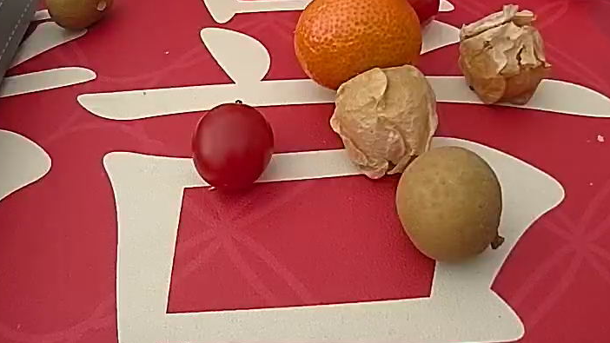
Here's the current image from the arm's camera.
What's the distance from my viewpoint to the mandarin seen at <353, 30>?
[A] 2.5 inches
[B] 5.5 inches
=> B
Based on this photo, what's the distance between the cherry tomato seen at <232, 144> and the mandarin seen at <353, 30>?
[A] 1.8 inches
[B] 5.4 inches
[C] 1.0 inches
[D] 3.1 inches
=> A
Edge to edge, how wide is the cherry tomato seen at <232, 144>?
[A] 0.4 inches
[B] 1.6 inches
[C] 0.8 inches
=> C
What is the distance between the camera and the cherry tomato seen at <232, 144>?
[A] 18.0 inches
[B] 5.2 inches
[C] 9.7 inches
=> B
